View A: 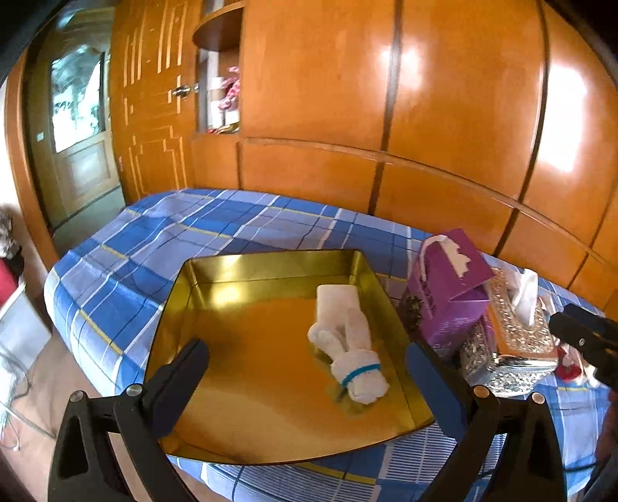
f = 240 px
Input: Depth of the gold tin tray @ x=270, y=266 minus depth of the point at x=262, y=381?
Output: 11.7 centimeters.
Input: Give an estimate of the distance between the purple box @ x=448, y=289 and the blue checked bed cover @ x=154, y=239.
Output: 53.9 centimeters.
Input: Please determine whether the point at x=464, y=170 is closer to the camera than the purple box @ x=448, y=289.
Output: No.
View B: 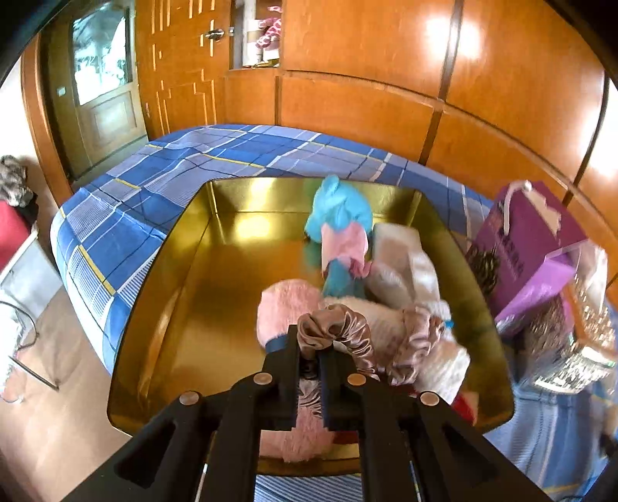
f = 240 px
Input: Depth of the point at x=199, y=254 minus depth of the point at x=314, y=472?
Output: 12.9 centimeters.
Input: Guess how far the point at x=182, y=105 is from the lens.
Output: 100.9 centimeters.
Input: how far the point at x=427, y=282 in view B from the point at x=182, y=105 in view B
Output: 153.9 centimeters.
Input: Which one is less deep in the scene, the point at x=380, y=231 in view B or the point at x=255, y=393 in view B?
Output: The point at x=255, y=393 in view B.
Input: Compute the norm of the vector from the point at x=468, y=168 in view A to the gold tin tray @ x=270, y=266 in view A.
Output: 49.0 centimeters.
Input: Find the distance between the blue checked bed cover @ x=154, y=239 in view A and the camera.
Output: 44.4 centimeters.
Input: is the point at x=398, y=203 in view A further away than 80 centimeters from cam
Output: No.
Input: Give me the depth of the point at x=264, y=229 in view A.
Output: 48.4 centimeters.
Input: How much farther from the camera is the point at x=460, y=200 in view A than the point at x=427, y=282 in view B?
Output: 28.4 centimeters.
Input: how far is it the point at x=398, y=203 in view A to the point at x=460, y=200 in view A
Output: 16.2 centimeters.
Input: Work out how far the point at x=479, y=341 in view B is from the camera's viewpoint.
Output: 15.6 centimeters.
